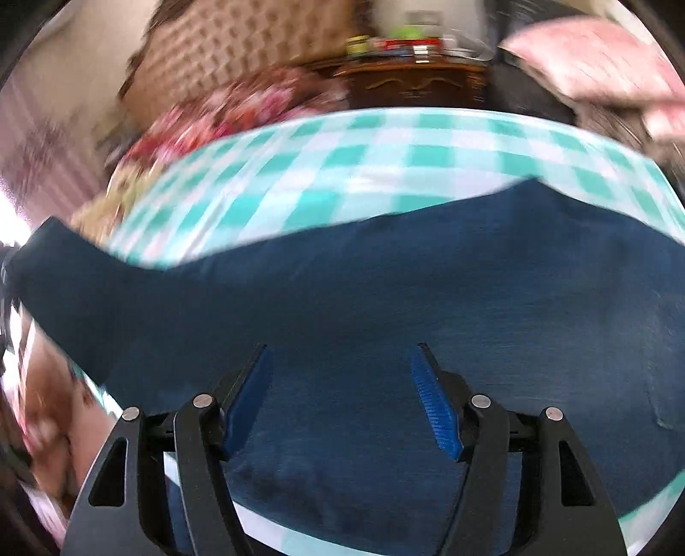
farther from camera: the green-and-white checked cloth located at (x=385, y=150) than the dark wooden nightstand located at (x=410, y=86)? no
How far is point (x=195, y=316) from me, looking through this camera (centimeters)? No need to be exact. 22 cm
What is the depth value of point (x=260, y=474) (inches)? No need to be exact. 5 in
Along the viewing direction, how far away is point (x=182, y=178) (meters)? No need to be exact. 0.48 m
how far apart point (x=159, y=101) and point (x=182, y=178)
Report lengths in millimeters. 1682 mm
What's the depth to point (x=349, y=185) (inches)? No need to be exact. 11 in
